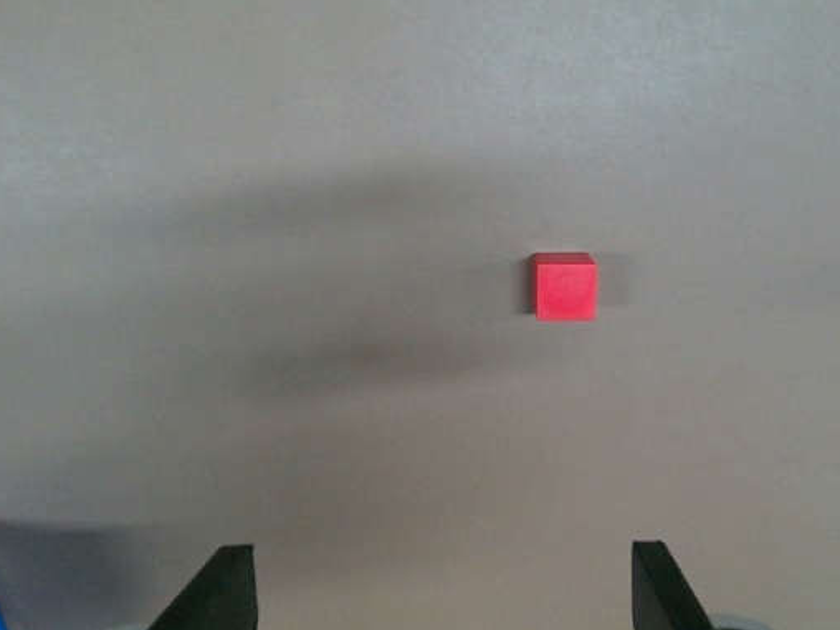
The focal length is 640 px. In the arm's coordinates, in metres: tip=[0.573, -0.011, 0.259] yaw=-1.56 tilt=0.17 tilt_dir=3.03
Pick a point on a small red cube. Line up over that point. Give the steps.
Small red cube: pixel (566, 275)
Where the gripper would land: (474, 294)
Offset right in the image ≈ 0.056 m
Offset up in the image ≈ 0.019 m
Image right, in the arm's axes = (cos(yaw), sin(yaw)) = (cos(-1.56), sin(-1.56)) = (0.011, -1.000)
Image up, in the arm's axes = (-sin(yaw), cos(yaw)) = (1.000, 0.011)
Move = offset right × image right + offset up × image up = 0.056 × (0.011, -1.000) + 0.019 × (1.000, 0.011) = (0.020, -0.056) m
Goal = tip + move = (0.573, -0.011) + (0.020, -0.056) = (0.593, -0.067) m
Length of the move = √(0.020² + (-0.056)²) = 0.059 m
Lined up before the move (within 0.02 m)? 0.059 ≥ 0.02, so no
